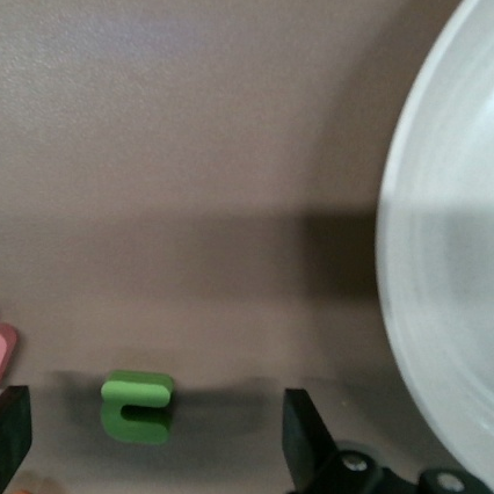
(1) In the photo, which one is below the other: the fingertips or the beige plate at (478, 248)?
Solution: The fingertips.
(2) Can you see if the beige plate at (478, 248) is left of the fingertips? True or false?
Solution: False.
